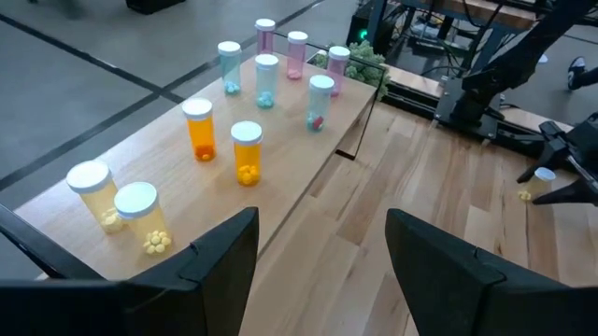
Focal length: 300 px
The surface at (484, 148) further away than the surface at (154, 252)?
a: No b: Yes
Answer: b
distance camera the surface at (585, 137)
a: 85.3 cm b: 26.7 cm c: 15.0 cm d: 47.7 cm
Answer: d
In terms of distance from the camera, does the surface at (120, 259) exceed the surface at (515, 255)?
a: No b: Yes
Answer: a
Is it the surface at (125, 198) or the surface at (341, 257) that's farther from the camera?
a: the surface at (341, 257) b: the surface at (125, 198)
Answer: a
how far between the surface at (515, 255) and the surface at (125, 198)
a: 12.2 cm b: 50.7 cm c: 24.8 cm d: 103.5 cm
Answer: b
